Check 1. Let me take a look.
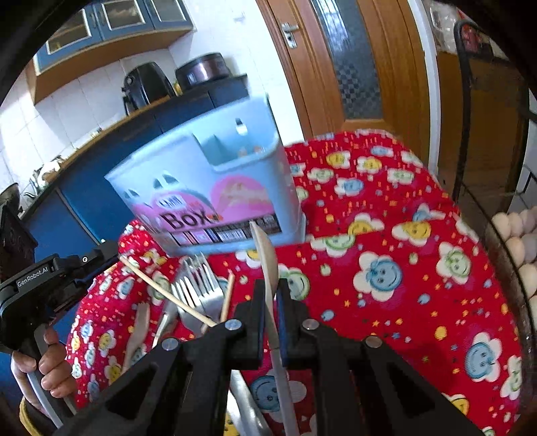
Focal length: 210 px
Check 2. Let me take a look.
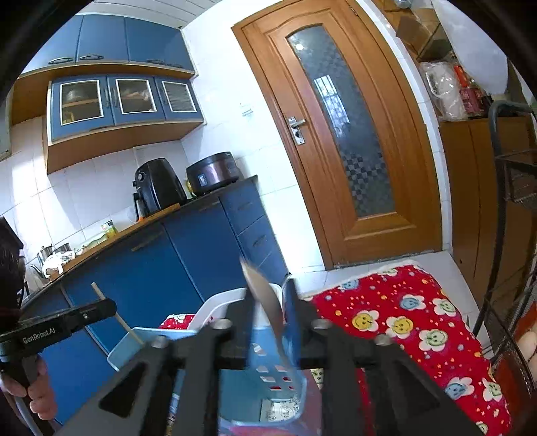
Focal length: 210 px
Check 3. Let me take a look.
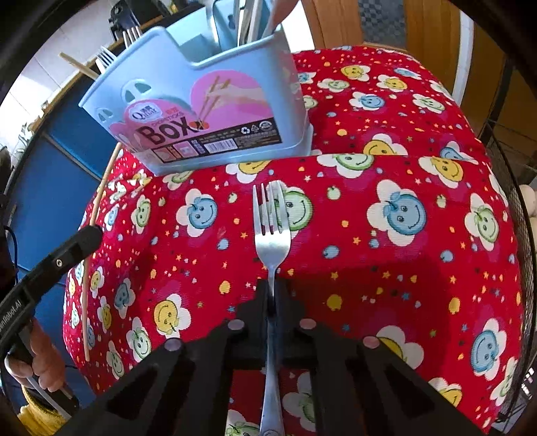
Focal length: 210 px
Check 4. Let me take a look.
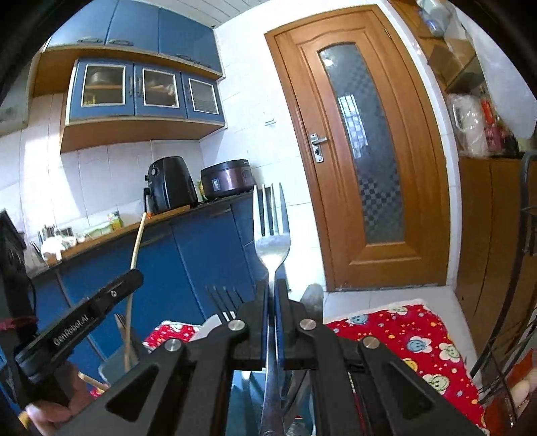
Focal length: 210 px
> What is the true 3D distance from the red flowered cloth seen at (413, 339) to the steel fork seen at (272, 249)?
Roughly 0.262 m
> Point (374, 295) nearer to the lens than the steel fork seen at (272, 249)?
Nope
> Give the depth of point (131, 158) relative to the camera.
Roughly 0.987 m
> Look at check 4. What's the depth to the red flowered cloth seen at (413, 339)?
Roughly 0.213 m
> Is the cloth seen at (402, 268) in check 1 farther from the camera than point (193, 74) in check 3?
Yep
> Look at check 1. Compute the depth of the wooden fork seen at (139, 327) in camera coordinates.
Roughly 0.179 m
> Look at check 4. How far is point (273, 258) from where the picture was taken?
Roughly 0.128 m
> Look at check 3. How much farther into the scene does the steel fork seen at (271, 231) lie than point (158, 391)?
Roughly 0.093 m
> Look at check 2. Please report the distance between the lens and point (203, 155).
Roughly 1.437 m
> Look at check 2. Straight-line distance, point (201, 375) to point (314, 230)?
Roughly 1.340 m
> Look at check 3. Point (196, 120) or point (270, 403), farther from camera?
Point (196, 120)
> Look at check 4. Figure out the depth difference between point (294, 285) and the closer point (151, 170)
Roughly 0.633 m
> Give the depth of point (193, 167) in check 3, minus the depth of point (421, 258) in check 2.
-0.877 m
